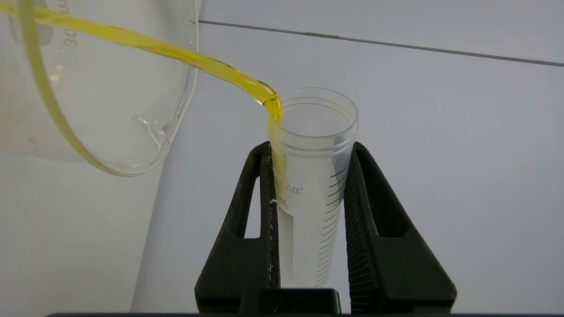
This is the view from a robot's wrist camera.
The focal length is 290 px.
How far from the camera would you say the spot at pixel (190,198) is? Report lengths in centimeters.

around 34.8 centimeters

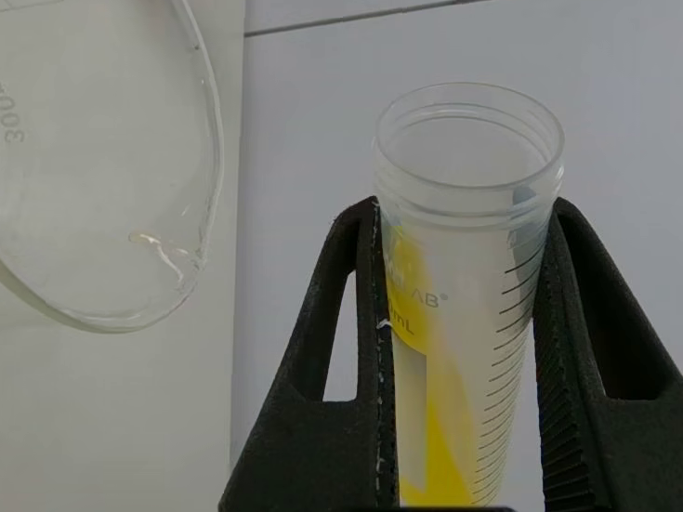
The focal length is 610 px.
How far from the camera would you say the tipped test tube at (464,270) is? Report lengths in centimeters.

around 10.9 centimeters

